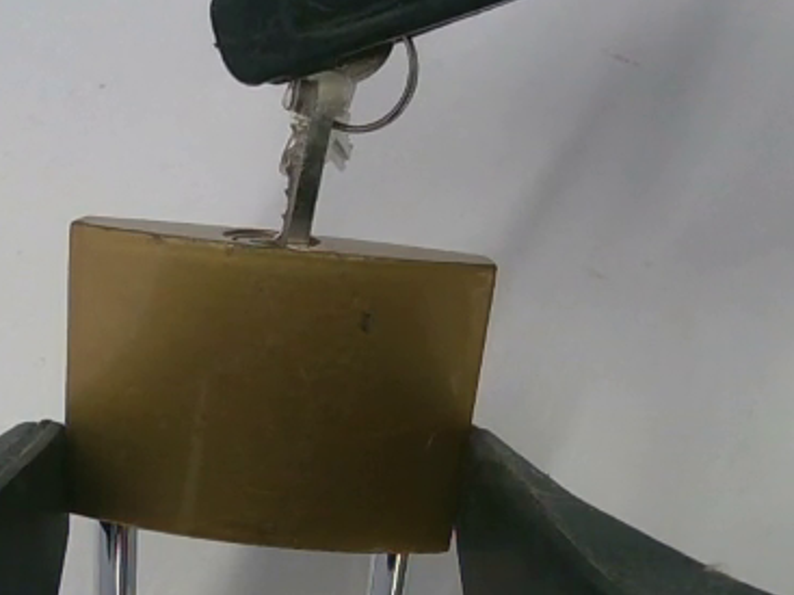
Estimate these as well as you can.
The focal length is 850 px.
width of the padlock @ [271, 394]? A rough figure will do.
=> 0.06 m.
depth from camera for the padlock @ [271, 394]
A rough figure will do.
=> 0.13 m.
